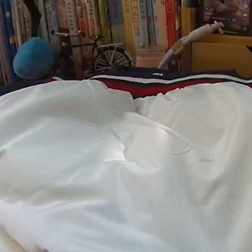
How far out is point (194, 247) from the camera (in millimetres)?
155

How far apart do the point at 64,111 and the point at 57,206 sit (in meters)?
0.140

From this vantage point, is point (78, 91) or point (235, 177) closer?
point (235, 177)

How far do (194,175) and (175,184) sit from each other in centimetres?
1.8

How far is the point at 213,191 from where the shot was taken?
0.192 m

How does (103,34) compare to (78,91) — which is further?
(103,34)

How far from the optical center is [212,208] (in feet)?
0.595

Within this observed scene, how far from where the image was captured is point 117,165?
220mm

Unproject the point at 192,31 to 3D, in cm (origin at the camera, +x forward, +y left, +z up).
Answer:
(39.1, -9.2, 13.8)

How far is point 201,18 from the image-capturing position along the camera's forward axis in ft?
1.336

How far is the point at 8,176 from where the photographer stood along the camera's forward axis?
8.41 inches

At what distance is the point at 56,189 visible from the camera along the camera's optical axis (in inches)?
7.76

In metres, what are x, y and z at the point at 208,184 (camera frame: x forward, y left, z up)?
(0.197, -0.059, -0.040)

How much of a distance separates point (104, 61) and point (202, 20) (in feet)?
0.564

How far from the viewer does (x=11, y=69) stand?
507 millimetres

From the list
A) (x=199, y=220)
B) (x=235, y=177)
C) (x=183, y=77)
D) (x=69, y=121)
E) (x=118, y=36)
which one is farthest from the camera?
(x=118, y=36)

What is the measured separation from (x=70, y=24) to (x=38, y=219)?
1.268 ft
